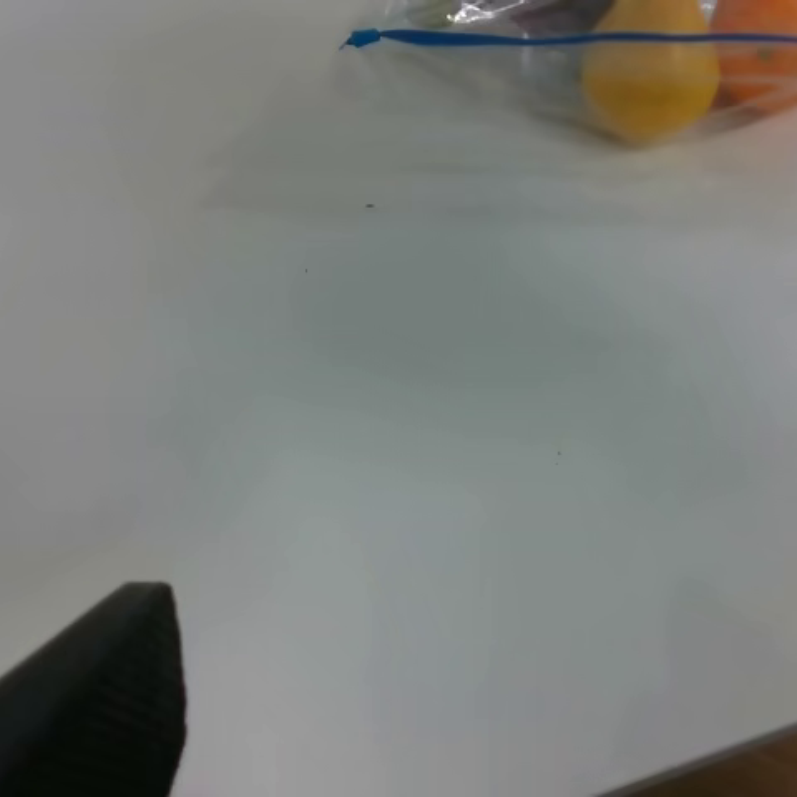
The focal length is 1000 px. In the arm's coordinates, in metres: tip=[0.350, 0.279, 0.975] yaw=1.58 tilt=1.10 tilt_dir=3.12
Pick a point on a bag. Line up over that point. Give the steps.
Bag: at (631, 50)
Spot straight below the gripper: below the image
Gap right in the image ~ 0.081 m
Gap up in the image ~ 0.368 m
Image right, in the arm's axes = (cos(yaw), sin(yaw)) = (cos(1.58), sin(1.58)) = (-0.009, 1.000)
Image up, in the arm's axes = (-sin(yaw), cos(yaw)) = (-1.000, -0.009)
Move = gap right * image right + gap up * image up = 0.081 * (-0.009, 1.000) + 0.368 * (-1.000, -0.009) = (-0.369, 0.078) m
Goal = tip + move = (0.350, 0.279) + (-0.369, 0.078) = (-0.019, 0.357) m
Distance to move = sqrt((-0.369)**2 + 0.078**2) = 0.377 m
Lined up already (within 0.02 m)? 0.377 >= 0.02, so no
